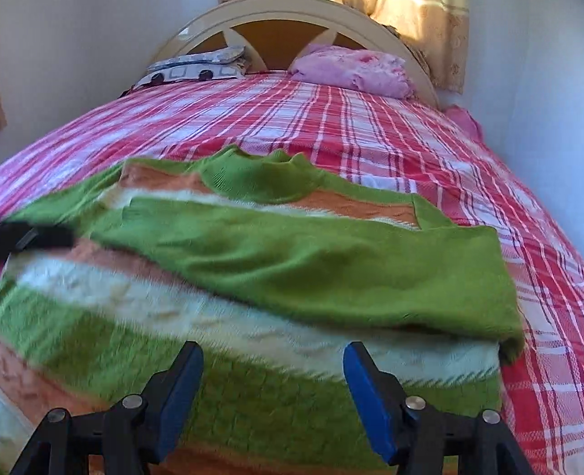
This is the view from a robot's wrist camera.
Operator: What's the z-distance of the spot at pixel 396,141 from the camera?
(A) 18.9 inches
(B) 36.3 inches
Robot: A
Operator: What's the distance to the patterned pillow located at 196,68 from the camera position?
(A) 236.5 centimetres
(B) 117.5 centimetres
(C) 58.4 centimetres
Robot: B
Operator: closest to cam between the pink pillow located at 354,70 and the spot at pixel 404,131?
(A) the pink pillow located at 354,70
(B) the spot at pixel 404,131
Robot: B
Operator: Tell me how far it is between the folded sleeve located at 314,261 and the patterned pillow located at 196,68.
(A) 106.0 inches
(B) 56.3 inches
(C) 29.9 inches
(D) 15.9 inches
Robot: B
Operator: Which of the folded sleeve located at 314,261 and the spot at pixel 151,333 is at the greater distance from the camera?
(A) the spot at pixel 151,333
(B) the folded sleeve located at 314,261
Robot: B
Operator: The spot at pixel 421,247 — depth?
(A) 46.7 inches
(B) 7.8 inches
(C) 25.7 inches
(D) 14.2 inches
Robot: B
